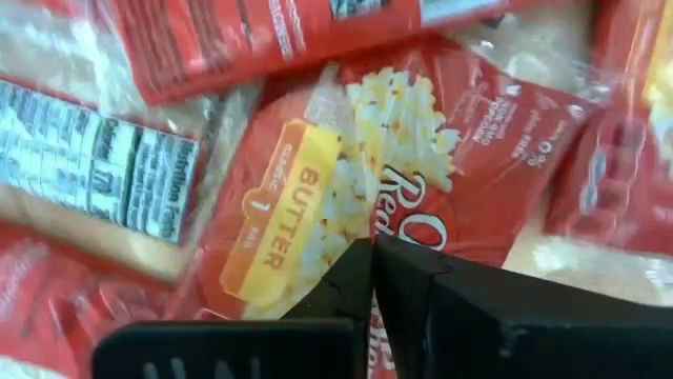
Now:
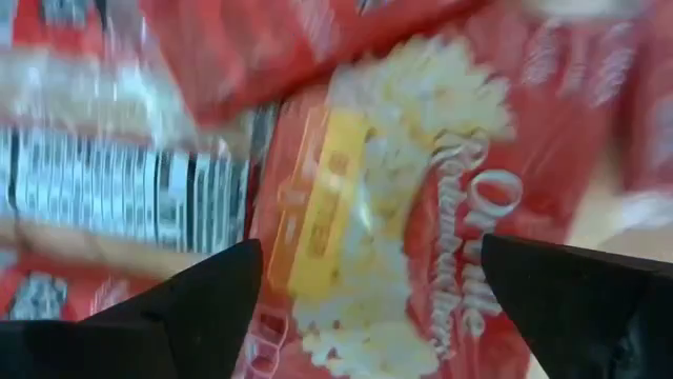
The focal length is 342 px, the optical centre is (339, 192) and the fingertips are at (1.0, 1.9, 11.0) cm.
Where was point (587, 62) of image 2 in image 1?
[531, 135]
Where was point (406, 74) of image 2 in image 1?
[376, 101]
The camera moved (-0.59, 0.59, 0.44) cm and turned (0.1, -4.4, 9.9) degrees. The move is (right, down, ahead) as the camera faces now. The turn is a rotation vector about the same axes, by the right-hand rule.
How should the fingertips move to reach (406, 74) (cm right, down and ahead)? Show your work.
In image 1: (376, 101)
Lens distortion: small
Without the rotation = (376, 101) rotated by (-0.1, 4.4, -9.9) degrees = (386, 93)
Parallax in x = 386 - 406 = -20 px
Pixels from centre = 386 - 339 = 47 px
Depth = (focal length * move right - pixels from centre * move ahead) / parallax = (342 * (-0.59) - 47 * 0.44) / (-20) = (-201.78 - 20.68) / (-20) = -222.46 / (-20) = 11.1 cm
Right of the camera = (x - centre x) * depth / focal length = (406 - 339) * 11.1 / 342 = 2.2 cm
Down from the camera = (y - centre y) * depth / focal length = (74 - 192) * 11.1 / 342 = -3.8 cm
From the fingertips = (right, down, depth) - fingertips = (2.2, -3.8, 11.1) - (1.0, 1.9, 11.0) = (1.2, -5.7, 0.1) cm
Is that point where the fingertips would close? no
